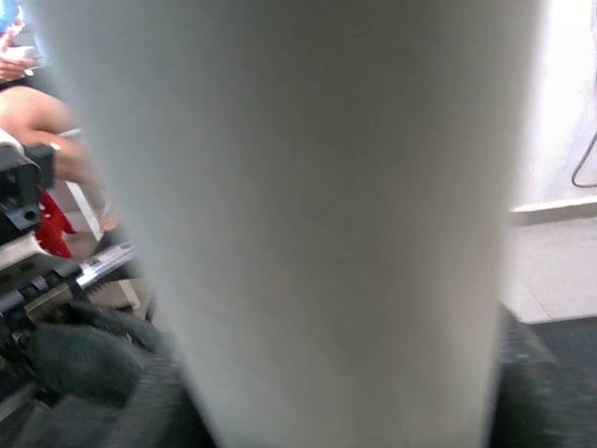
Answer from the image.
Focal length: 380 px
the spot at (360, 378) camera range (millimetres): 61
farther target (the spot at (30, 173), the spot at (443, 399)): spot at (30, 173)
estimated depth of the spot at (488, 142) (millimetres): 49
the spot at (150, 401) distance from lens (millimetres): 66
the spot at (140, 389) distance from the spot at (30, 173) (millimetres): 129
